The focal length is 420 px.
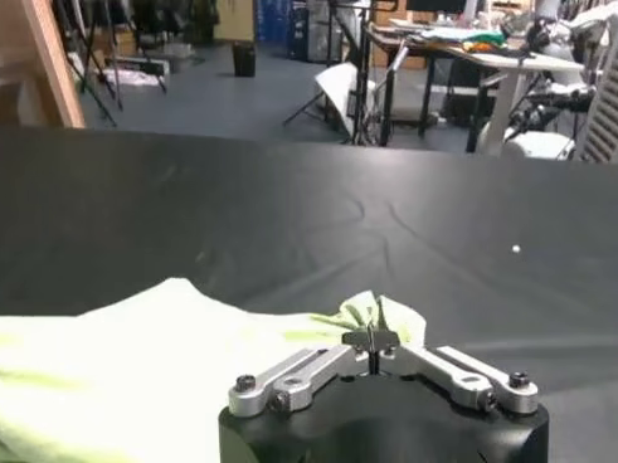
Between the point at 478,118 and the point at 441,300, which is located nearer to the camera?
the point at 441,300

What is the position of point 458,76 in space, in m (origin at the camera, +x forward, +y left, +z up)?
(3.525, -1.314, 1.360)

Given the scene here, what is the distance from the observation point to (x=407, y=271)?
0.945ft

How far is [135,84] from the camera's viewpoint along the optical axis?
4318mm

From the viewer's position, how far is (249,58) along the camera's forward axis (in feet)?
16.24

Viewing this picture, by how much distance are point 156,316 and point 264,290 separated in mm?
67

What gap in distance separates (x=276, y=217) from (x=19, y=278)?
17.7 cm

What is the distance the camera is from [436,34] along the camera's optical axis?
67.16 inches

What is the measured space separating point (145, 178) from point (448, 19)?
3.54 meters

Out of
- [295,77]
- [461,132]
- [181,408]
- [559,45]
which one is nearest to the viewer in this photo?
[181,408]

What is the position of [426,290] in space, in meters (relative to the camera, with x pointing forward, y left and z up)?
(0.270, -0.079, -0.039)

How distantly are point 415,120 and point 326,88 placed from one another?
2.927 feet

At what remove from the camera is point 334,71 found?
310.2 cm

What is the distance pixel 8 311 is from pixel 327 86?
9.746 feet

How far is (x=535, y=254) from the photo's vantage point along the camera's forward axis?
30.8 cm

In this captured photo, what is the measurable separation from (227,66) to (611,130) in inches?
203.76

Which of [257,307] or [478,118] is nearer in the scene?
[257,307]

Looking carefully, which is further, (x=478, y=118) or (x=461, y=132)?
(x=461, y=132)

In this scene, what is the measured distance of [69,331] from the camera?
243mm

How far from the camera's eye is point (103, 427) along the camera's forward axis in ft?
0.69

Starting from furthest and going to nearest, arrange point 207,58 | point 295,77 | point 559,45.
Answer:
1. point 207,58
2. point 295,77
3. point 559,45

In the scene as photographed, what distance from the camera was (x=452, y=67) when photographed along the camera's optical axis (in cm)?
350.2

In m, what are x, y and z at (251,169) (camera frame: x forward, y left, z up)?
(0.434, 0.058, 0.064)
